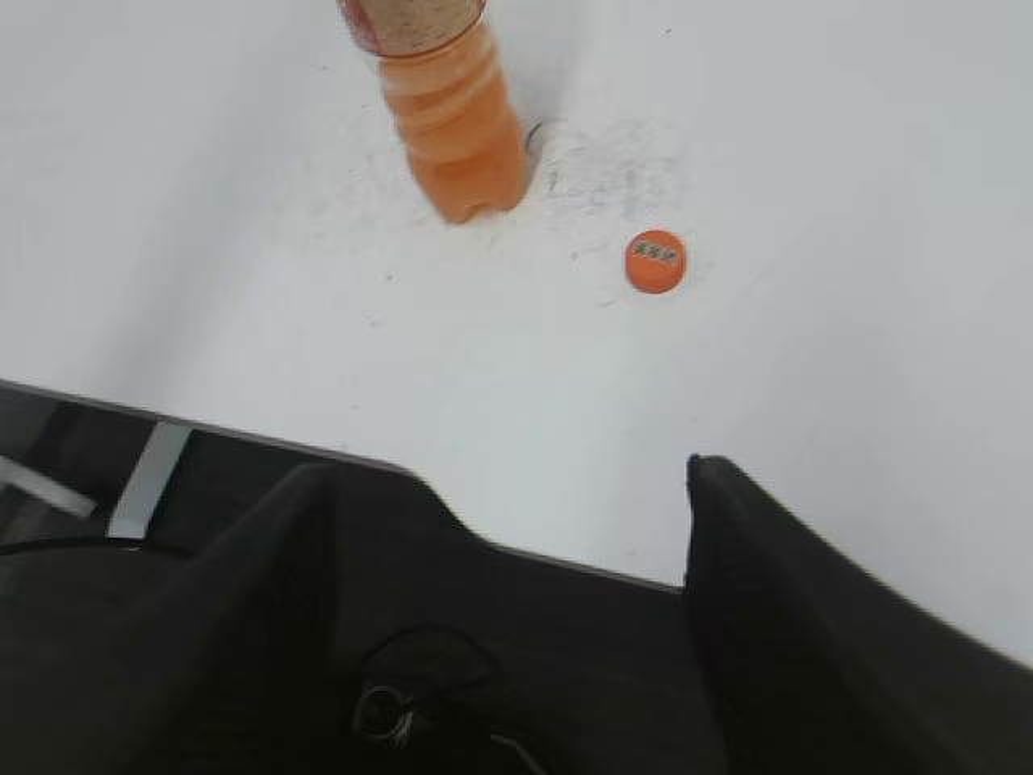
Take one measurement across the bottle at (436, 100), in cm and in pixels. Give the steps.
True span ≈ 5.1 cm
Endpoints: (394, 113), (504, 81)
Apparent span = √((504 − 394)² + (113 − 81)²) = 115 px
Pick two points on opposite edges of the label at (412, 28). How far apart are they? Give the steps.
True span ≈ 4.4 cm
Endpoints: (351, 28), (468, 28)
Apparent span = 468 − 351 = 117 px
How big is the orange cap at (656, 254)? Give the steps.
True span ≈ 2.9 cm
Endpoints: (656, 231), (656, 293)
Apparent span = 293 − 231 = 62 px
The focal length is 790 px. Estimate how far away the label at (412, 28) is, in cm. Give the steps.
Depth = focal length × true span ÷ apparent span = 790 × 4.4 ÷ 117 = 29.7 cm
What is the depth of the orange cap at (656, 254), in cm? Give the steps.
Depth = focal length × true span ÷ apparent span = 790 × 2.9 ÷ 62 = 37.0 cm
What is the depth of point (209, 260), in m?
0.429
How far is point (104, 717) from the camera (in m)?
0.062
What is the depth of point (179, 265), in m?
0.431
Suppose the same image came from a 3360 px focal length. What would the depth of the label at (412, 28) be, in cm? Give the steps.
Depth = focal length × true span ÷ apparent span = 3360 × 4.4 ÷ 117 = 126.4 cm
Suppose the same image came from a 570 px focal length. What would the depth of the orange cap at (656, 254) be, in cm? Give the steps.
Depth = focal length × true span ÷ apparent span = 570 × 2.9 ÷ 62 = 26.7 cm
